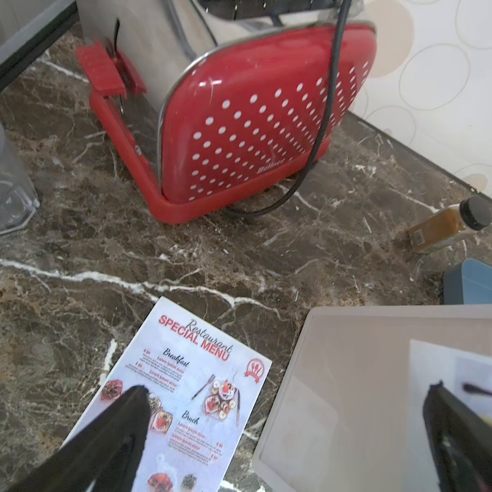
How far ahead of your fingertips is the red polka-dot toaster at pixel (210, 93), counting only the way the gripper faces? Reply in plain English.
Along the gripper's pointing direction, the red polka-dot toaster at pixel (210, 93) lies ahead of the fingertips by 14.9 centimetres.
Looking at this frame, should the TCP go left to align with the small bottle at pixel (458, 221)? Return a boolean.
false
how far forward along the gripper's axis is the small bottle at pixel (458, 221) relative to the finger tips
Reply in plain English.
Along the tool axis, the small bottle at pixel (458, 221) sits beyond the tool tip by 28.4 centimetres.
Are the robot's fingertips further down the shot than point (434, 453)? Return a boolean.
False.
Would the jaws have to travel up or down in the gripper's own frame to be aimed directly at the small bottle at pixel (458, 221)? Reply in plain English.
In gripper coordinates, pointing straight at the small bottle at pixel (458, 221) requires the gripper to move down.
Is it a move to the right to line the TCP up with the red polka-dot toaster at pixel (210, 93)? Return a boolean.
false
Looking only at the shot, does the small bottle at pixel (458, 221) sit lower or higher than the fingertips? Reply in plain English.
The small bottle at pixel (458, 221) is higher in the shot.
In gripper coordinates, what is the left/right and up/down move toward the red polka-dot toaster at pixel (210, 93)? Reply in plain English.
The in-plane displacement from the gripper axis to the red polka-dot toaster at pixel (210, 93) amounts to 5.1 centimetres to the left and 9.0 centimetres up.
